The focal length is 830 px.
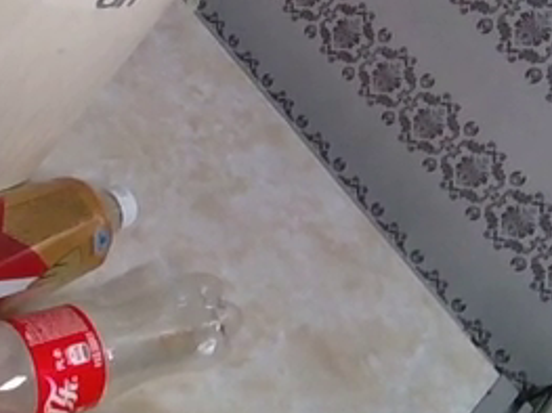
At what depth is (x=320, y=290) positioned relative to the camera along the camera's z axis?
70.2 cm

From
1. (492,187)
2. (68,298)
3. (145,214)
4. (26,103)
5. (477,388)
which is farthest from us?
(492,187)

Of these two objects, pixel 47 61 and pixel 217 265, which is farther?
pixel 217 265

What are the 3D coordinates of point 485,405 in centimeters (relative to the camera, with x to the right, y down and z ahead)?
(17.1, 16.3, 75.1)

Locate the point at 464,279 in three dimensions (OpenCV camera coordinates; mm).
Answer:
(178, 68, 851)

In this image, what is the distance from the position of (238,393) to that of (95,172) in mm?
191

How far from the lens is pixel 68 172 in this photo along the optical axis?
0.607 metres

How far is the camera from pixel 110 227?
1.720 feet

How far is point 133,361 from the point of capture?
0.497 metres

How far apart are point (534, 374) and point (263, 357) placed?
335mm

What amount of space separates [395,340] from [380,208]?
0.192 metres

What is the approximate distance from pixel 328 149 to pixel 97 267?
14.84 inches

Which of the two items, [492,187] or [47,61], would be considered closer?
[47,61]

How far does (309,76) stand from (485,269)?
10.03 inches

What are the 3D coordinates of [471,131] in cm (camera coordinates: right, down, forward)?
(17.8, -7.2, 80.1)

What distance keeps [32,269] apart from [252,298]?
0.714 feet

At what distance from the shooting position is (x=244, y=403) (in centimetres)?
58.7

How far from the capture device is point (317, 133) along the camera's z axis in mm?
891

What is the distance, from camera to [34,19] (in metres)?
0.355

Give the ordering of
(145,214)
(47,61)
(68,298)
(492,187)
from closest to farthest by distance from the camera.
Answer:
(47,61) → (68,298) → (145,214) → (492,187)

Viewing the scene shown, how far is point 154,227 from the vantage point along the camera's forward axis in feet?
2.060

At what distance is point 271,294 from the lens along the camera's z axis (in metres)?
0.664
